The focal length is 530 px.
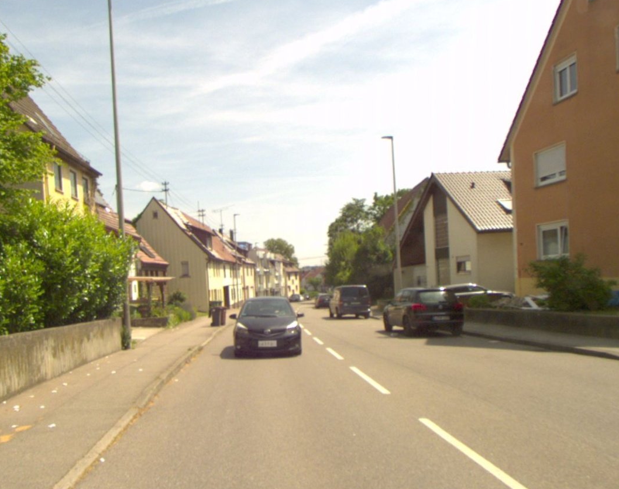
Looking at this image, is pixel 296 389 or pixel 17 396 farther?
pixel 296 389

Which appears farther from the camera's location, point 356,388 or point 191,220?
point 191,220

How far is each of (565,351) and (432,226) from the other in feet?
76.3

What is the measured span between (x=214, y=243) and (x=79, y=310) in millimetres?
43505

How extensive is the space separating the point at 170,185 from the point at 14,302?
117 feet

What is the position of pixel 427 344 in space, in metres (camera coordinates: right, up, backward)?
(3.38, -3.00, -16.01)

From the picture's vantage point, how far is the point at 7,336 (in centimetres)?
836

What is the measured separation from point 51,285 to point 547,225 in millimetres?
18464

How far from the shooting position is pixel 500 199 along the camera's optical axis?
31807 mm

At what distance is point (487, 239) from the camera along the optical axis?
30.0 meters

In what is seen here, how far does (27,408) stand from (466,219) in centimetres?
2697

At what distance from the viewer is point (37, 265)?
32.3 ft

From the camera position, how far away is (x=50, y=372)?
8517mm

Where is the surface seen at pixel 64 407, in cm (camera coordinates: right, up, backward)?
(-357, -236, -714)

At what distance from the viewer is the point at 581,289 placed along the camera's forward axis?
632 inches

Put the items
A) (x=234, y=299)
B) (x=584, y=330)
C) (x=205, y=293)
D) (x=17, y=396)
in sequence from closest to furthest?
(x=17, y=396), (x=584, y=330), (x=205, y=293), (x=234, y=299)

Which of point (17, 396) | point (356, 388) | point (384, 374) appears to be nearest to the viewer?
point (17, 396)

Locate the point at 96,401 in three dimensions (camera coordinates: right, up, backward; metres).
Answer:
(-3.21, -2.35, -7.46)

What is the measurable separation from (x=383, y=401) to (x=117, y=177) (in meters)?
9.65

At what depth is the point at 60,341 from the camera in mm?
9151

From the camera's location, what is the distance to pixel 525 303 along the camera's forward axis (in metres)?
20.0

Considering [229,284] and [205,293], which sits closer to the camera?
[205,293]

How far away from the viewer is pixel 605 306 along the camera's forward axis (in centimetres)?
1656
